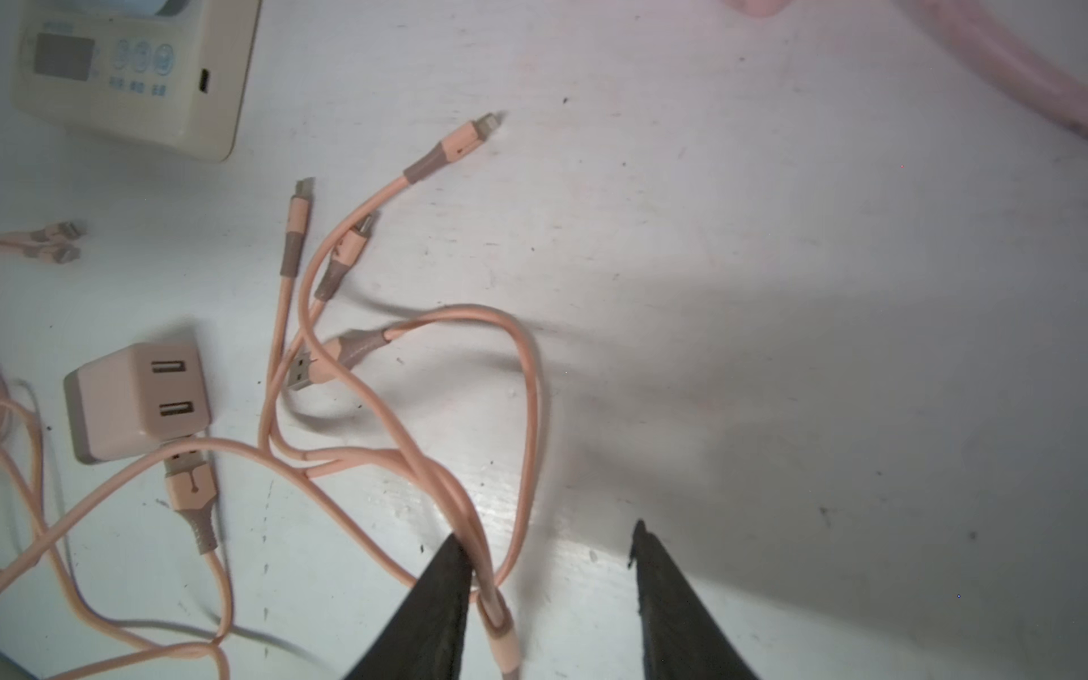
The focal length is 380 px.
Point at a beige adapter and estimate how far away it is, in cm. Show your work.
Pixel: (137, 400)
Endpoints: (126, 348), (145, 453)
Apparent size = sqrt((145 - 126)**2 + (453 - 348)**2) = 107 px
True size ~ 4.2 cm
Distance = focal length * true size / apparent size = 380 * 4.2 / 107 = 14.9 cm
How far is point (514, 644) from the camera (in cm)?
12.9
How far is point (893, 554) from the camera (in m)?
0.11
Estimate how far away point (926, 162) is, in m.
0.11
